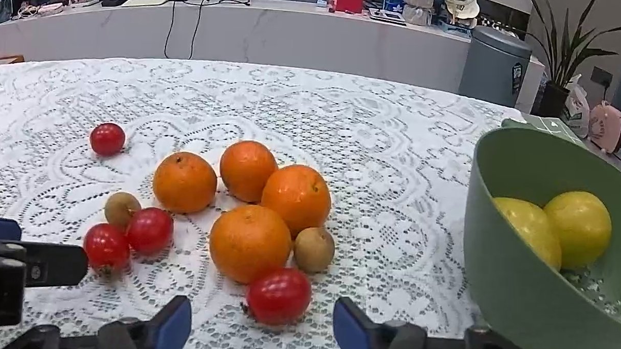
Operator: Scanning the photo from top to bottom, which of the orange fruit seen at (251, 241) or the small red tomato seen at (279, 294) would you reach last?
Robot: The small red tomato
Operator: Pushing the green bowl seen at (525, 299) from its right side in the image, would it travel toward the edge or the middle of the photo?
Robot: The middle
